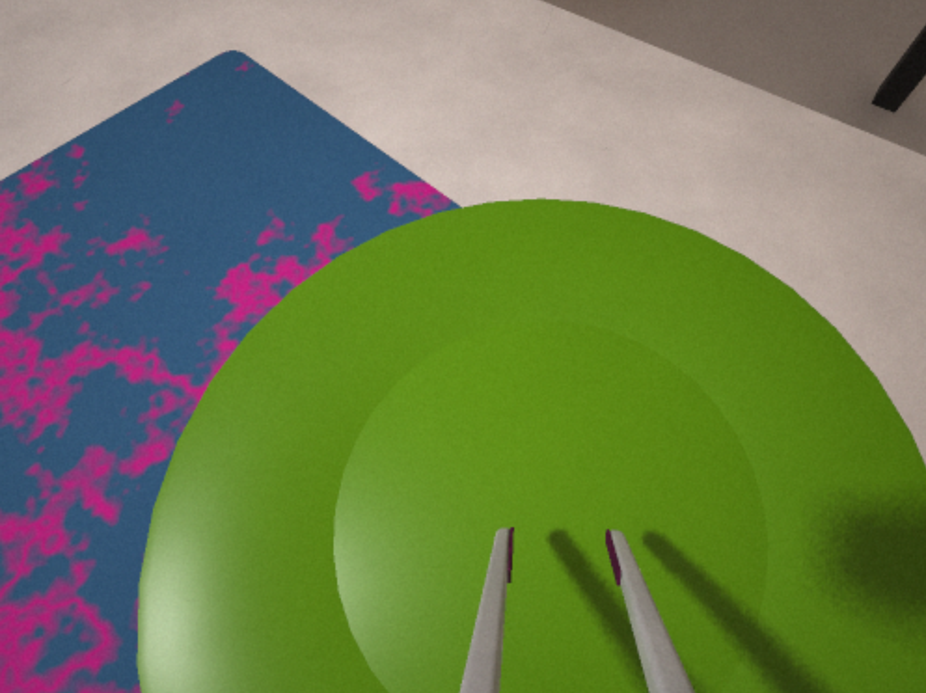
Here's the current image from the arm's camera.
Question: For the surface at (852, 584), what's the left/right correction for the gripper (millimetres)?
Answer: The arm's lateral step to align the jaws with the surface at (852, 584) is 98 millimeters to the right.

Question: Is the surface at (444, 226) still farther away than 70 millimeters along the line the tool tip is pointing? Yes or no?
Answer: yes

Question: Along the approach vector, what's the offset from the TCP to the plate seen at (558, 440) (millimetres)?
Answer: The approach-axis offset between the TCP and the plate seen at (558, 440) is 45 millimeters.

